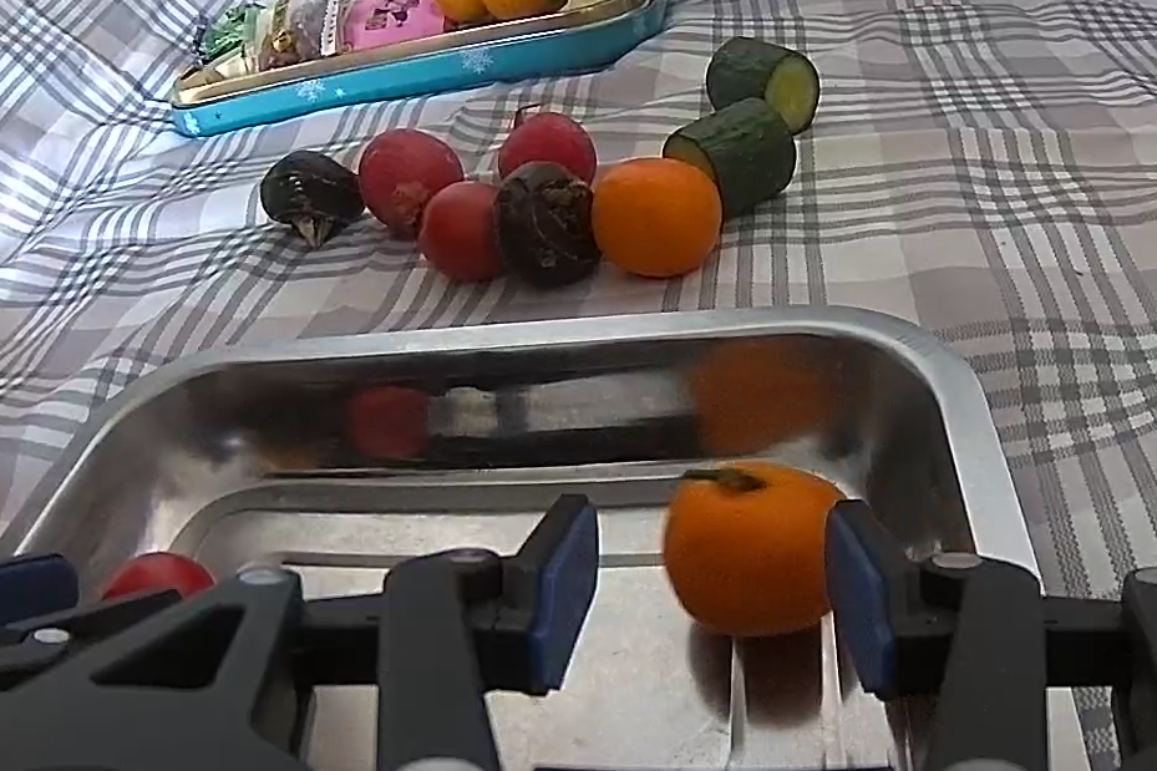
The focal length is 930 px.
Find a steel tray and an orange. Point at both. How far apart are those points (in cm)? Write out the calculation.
Steel tray: at (331, 460), depth ≈ 25.2 cm
Orange: at (656, 212), depth ≈ 27.7 cm
Offset across the image ≈ 11.9 cm
Depth offset = 27.7 - 25.2 = 2.5 cm
Total distance = √(offset across the image² + depth offset²) = √(11.9² + 2.5²) = 12.2 cm
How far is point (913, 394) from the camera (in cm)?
21.9
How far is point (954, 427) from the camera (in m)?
0.202
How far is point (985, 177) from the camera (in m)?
0.315
